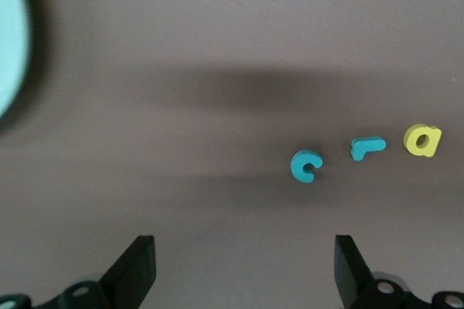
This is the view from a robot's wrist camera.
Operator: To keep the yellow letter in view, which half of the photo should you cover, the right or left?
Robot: left
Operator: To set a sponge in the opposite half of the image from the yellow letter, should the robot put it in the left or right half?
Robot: left
